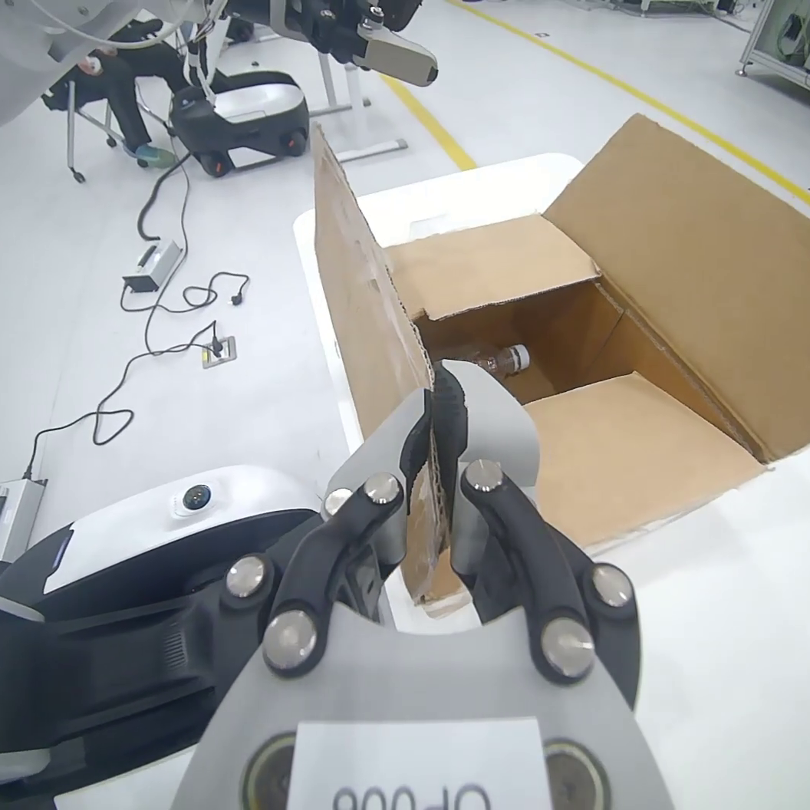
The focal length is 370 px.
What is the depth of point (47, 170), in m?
2.129
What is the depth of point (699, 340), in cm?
24.9
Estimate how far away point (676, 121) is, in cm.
203.9
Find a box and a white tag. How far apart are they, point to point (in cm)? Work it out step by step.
Box: at (691, 350), depth ≈ 25.3 cm
White tag: at (476, 763), depth ≈ 4.5 cm
Difference across the image ≈ 19.8 cm
Depth difference = 25.3 - 4.5 = 20.8 cm
Total distance = sqrt(difference across the image^2 + depth difference^2) = sqrt(19.8^2 + 20.8^2) = 28.7 cm
